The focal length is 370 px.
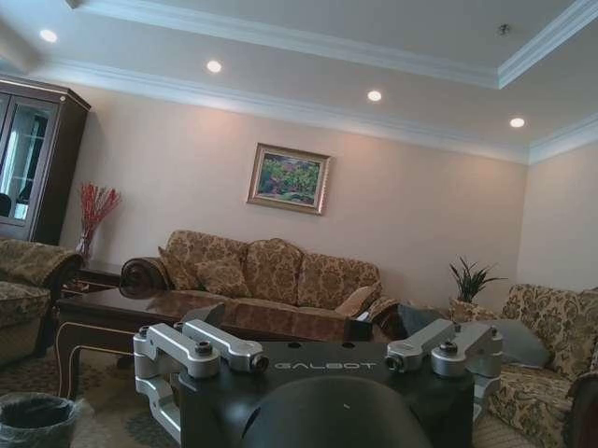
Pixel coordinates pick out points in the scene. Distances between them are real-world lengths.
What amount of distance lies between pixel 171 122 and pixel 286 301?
2.265 meters

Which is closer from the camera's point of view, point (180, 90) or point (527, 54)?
point (527, 54)

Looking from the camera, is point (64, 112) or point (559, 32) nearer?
point (559, 32)

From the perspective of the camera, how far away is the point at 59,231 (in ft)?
12.197

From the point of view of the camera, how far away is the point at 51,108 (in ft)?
11.269

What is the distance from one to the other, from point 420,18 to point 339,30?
1.993 ft

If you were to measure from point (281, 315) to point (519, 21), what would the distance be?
2.520m

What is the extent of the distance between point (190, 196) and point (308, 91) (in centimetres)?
164.3

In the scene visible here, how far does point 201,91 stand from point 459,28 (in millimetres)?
2579

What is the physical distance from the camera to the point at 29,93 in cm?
342.3

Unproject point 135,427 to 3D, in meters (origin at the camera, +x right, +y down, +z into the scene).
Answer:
(-0.718, 0.910, 1.635)

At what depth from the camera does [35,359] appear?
2211 mm

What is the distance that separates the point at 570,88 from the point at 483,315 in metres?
2.009

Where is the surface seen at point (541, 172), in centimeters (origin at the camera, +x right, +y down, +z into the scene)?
(265.1, -58.5, 388.4)

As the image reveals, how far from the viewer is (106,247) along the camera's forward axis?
3.767 m

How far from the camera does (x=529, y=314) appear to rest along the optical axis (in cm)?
248.1

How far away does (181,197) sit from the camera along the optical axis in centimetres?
385.8

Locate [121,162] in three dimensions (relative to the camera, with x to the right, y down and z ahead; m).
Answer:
(-1.833, -0.676, 3.853)

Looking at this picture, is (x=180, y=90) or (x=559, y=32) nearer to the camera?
(x=559, y=32)

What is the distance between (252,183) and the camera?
389.9 centimetres

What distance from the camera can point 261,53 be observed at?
3139 mm
